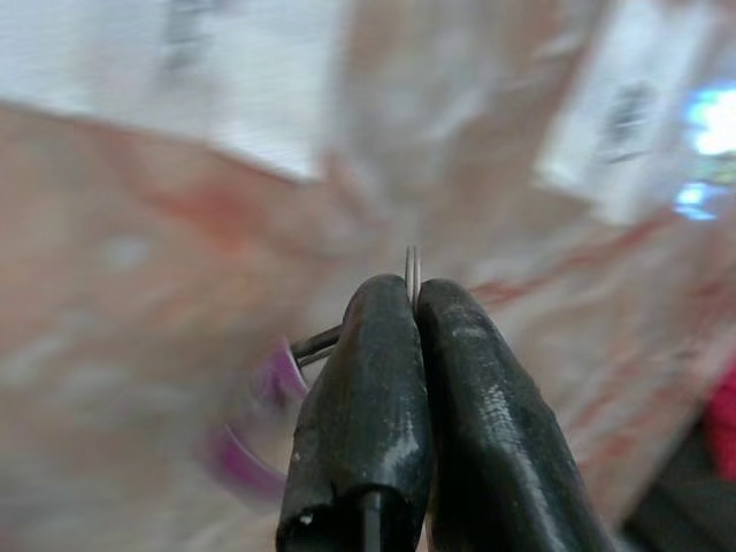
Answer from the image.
**Question:** The surface at (213, 114) and the surface at (309, 300): which of them is farther from the lens?
**Answer:** The surface at (309, 300)

**Question:** Please tell me the depth of the surface at (424, 297) as seen from the camera. Measure in cm.
**Answer:** 8.6 cm

**Question:** Where along the depth axis is the surface at (194, 142), counting from the camera? Measure in cm.
**Answer:** 12.6 cm

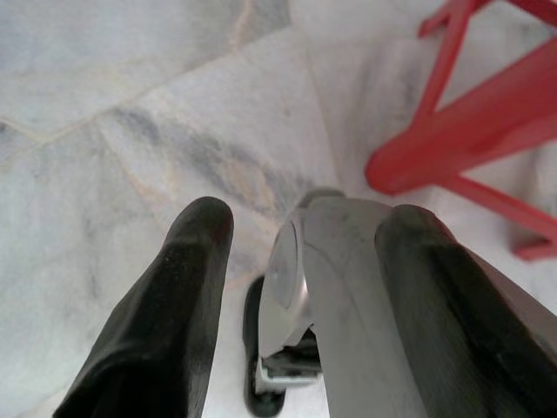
**Question:** Please tell me the depth of the veined marble floor at (104, 104) as seen from the camera. Measure in cm.
**Answer:** 54.6 cm

**Question:** Where along the depth axis is the surface at (250, 25), counting from the camera? Measure in cm.
**Answer:** 58.5 cm

